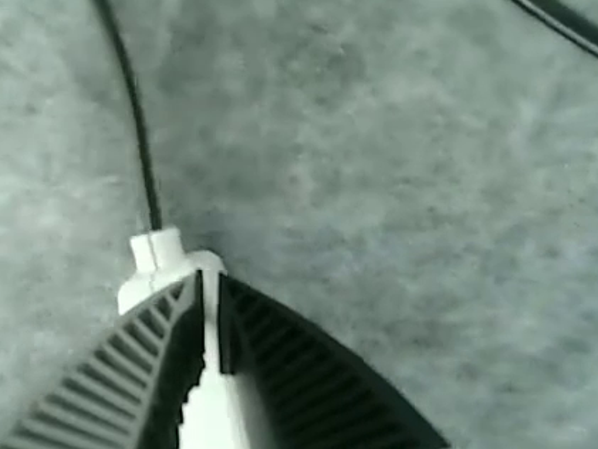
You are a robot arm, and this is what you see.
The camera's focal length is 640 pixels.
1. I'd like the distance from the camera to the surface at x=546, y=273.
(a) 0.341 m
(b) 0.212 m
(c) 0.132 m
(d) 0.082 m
c
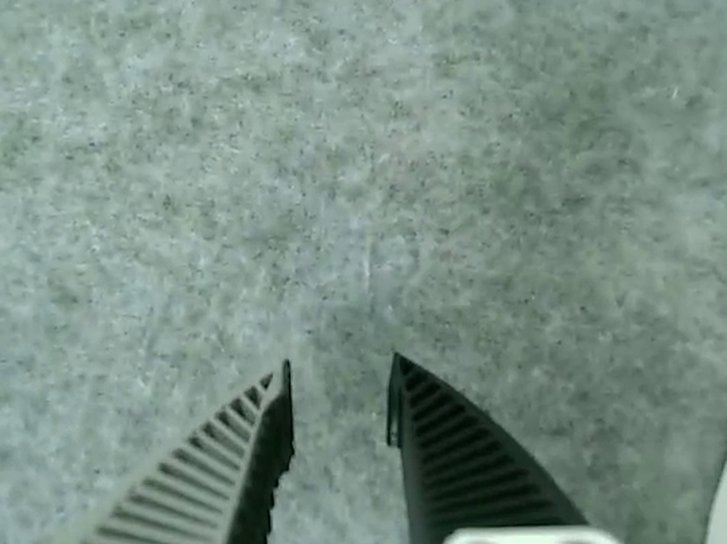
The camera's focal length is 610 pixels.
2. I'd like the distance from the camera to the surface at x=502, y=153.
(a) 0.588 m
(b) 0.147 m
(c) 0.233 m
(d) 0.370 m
b
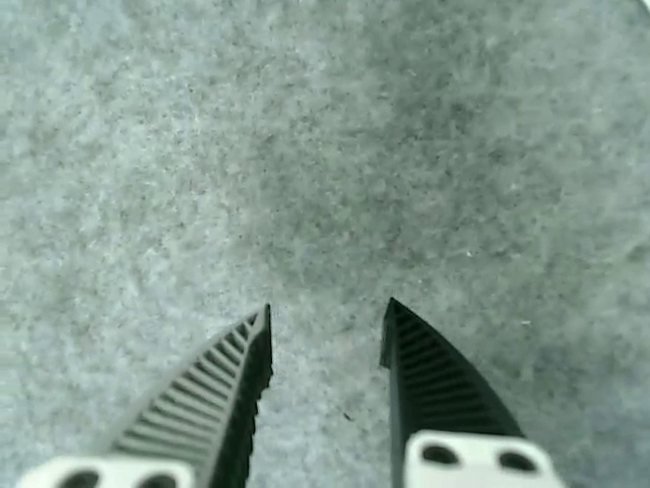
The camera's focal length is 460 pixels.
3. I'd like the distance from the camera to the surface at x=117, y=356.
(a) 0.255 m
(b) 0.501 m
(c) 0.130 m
c
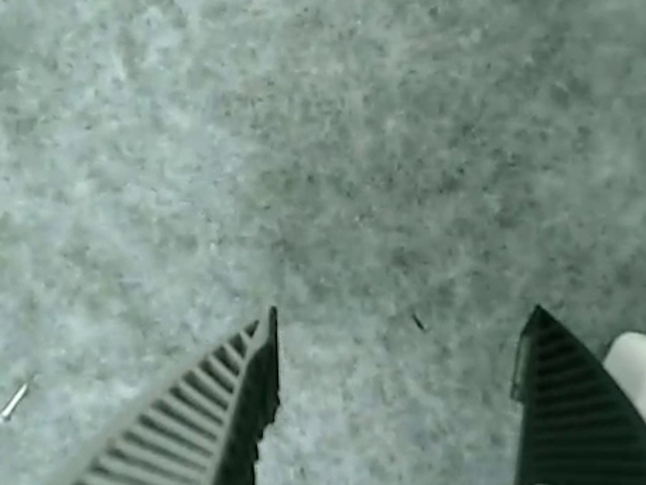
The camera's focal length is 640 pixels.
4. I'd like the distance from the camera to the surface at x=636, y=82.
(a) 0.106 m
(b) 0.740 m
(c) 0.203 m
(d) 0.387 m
a
